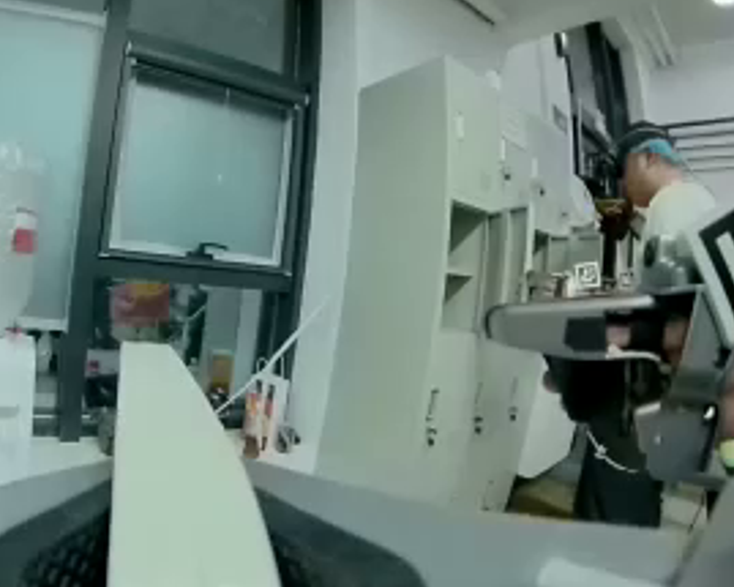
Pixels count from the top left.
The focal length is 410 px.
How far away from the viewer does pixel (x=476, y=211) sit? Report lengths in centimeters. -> 156.7
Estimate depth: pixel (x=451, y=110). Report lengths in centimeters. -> 140.0
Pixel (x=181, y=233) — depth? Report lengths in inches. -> 59.4
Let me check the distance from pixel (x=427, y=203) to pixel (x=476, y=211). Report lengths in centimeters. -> 22.6
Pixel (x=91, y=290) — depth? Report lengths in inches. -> 46.7
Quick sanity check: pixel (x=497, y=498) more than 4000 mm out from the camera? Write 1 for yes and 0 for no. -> 0
